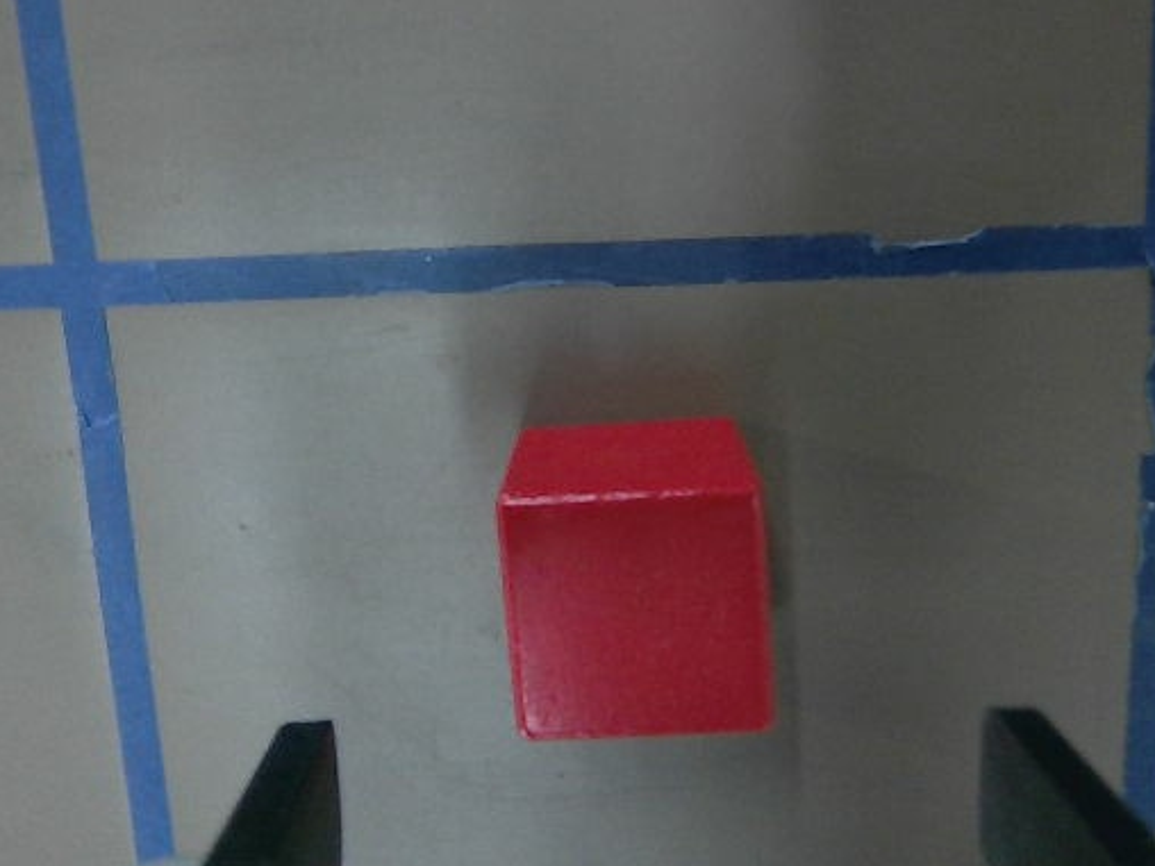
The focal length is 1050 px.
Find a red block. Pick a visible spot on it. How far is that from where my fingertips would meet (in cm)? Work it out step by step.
Where the fingertips would meet: pixel (651, 739), depth ≈ 16.0 cm
Red block: pixel (633, 528), depth ≈ 18.7 cm
Ahead = object depth - fingertip depth = 18.7 - 16.0 = 2.7 cm
Right of the fingertips ≈ -0.1 cm
Down from the fingertips ≈ -2.8 cm
Total distance = √(ahead² + right² + down²) = √(2.7² + (-0.1)² + (-2.8)²) = 3.9 cm
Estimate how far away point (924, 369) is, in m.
0.229
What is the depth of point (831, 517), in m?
0.237
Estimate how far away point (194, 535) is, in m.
0.246
